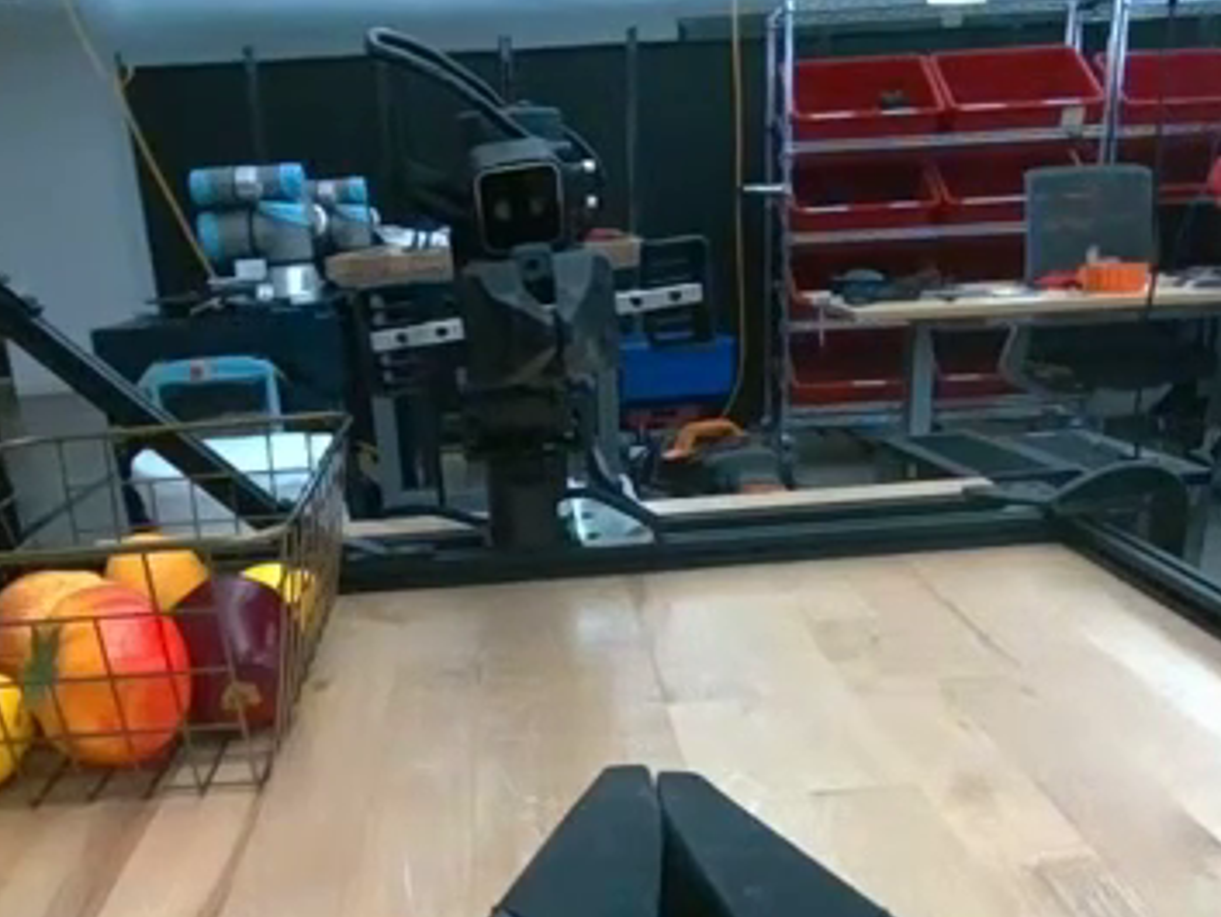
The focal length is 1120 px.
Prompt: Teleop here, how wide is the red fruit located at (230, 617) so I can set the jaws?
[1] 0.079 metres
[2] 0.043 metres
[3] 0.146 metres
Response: 2

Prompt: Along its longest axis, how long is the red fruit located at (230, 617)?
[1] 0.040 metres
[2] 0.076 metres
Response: 2

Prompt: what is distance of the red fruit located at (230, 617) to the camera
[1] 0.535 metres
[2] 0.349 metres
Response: 1

